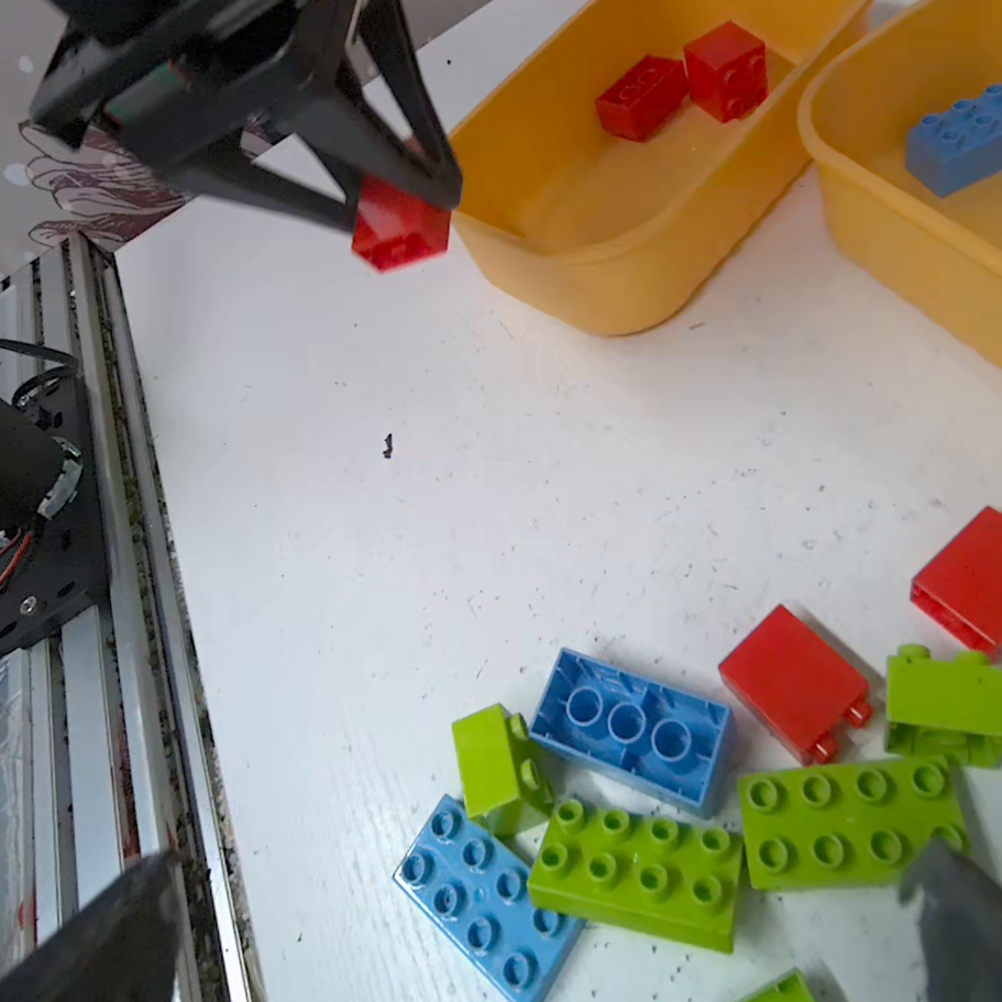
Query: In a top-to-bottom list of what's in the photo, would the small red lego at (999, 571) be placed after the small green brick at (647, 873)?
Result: No.
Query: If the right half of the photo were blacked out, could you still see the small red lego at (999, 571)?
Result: No.
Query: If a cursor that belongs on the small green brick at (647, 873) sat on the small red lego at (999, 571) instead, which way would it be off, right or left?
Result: Right.
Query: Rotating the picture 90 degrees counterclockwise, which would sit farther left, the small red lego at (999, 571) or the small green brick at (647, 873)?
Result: The small red lego.
